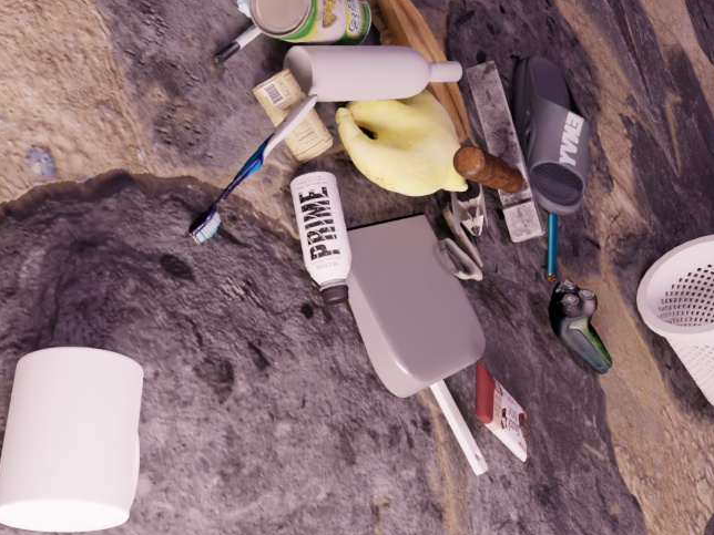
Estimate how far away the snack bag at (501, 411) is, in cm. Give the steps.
Opposite edges: (479, 361), (524, 462)
True size parallel to the image plane ≈ 11.0 cm
Apparent size = √((524 − 479)² + (462 − 361)²) = 111 px
Focal length ≈ 1020 px
Depth = focal length × true size / apparent size = 1020 × 11.0 / 111 = 101.1 cm
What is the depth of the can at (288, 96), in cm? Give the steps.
Opposite edges: (269, 77), (319, 156)
True size parallel to the image plane ≈ 8.5 cm
Apparent size = √((319 − 269)² + (156 − 77)²) = 93 px
Depth = focal length × true size / apparent size = 1020 × 8.5 / 93 = 93.2 cm
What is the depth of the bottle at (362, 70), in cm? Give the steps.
Opposite edges: (284, 68), (462, 68)
True size parallel to the image plane ≈ 17.5 cm
Apparent size = 462 − 284 = 178 px
Depth = focal length × true size / apparent size = 1020 × 17.5 / 178 = 100.3 cm
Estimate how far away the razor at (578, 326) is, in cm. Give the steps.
Opposite edges: (569, 280), (592, 370)
True size parallel to the image plane ≈ 11.0 cm
Apparent size = √((592 − 569)² + (370 − 280)²) = 93 px
Depth = focal length × true size / apparent size = 1020 × 11.0 / 93 = 120.6 cm
